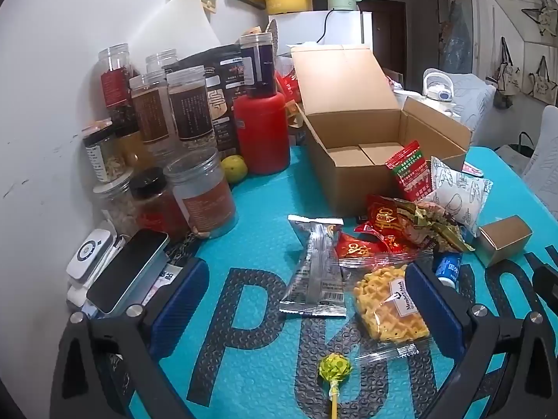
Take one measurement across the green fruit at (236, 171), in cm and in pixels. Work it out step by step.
Actual size ≈ 5.4 cm
Endpoints: (230, 155), (240, 181)
Size in pixels = √((240 - 230)² + (181 - 155)²) = 28 px
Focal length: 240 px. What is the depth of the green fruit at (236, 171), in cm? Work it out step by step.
Distance = focal length · actual size / size in pixels = 240 · 5.4 / 28 = 46.3 cm
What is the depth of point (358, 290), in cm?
21.6
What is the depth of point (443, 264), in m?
0.224
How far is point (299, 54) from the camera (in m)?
0.554
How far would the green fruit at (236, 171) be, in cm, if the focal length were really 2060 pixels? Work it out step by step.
Distance = focal length · actual size / size in pixels = 2060 · 5.4 / 28 = 397.3 cm
